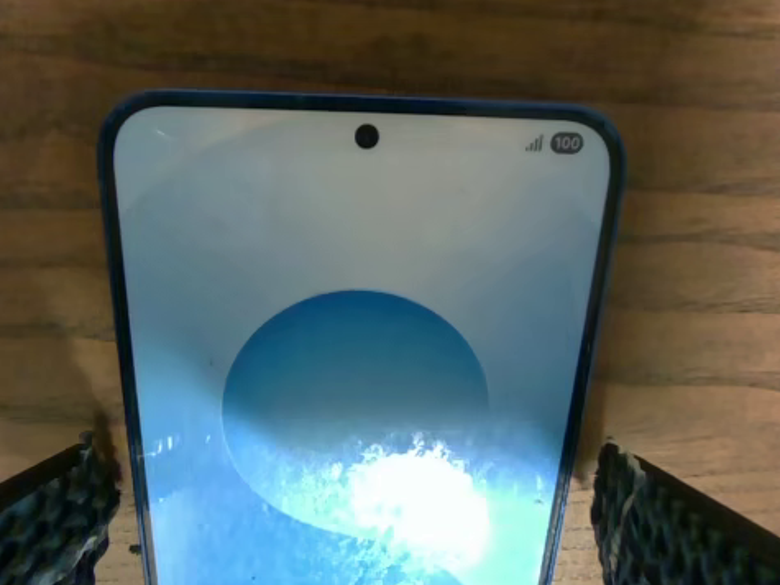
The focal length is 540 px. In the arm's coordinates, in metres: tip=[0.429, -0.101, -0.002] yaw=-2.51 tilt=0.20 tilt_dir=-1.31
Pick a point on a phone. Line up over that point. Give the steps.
Phone: at (360, 237)
Going straight down, the gripper lands at: (353, 483)
Offset right in the image ≈ 0.000 m
Offset up in the image ≈ 0.044 m
Image right, in the arm's axes = (cos(yaw), sin(yaw)) = (cos(-2.51), sin(-2.51)) = (-0.807, -0.590)
Image up, in the arm's axes = (-sin(yaw), cos(yaw)) = (0.590, -0.807)
Move = offset right × image right + offset up × image up = 0.000 × (-0.807, -0.590) + 0.044 × (0.590, -0.807) = (0.026, -0.036) m
Goal = tip + move = (0.429, -0.101) + (0.026, -0.036) = (0.455, -0.137) m
Length of the move = √(0.026² + (-0.036)²) = 0.044 m
Lined up before moving (within 0.02 m)? 0.044 ≥ 0.02, so no
